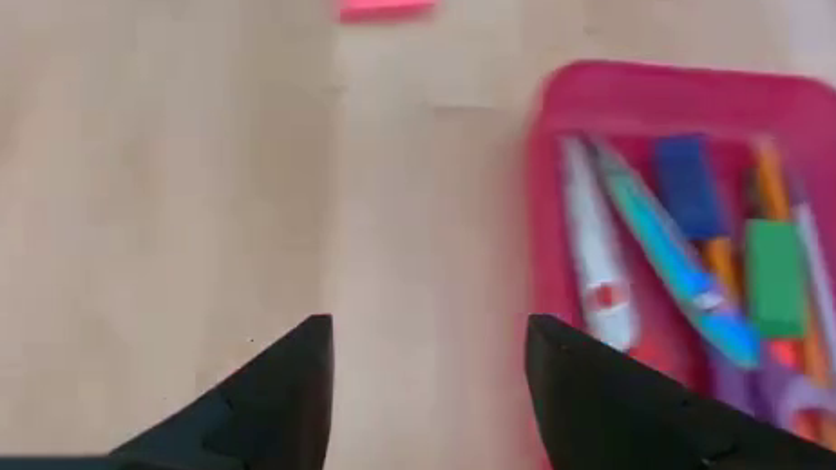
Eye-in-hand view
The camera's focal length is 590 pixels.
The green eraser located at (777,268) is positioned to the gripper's right.
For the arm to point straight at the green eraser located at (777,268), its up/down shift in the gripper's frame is 1.5 in down.
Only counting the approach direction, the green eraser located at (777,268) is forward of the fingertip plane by 4.8 in.
